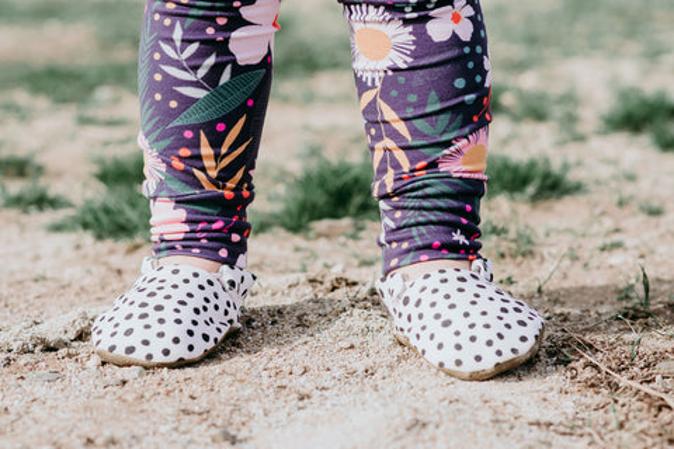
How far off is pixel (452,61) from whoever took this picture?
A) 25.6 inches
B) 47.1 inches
A
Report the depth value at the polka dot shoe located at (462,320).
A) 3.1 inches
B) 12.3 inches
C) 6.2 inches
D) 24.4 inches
D
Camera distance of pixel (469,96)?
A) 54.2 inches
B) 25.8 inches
B
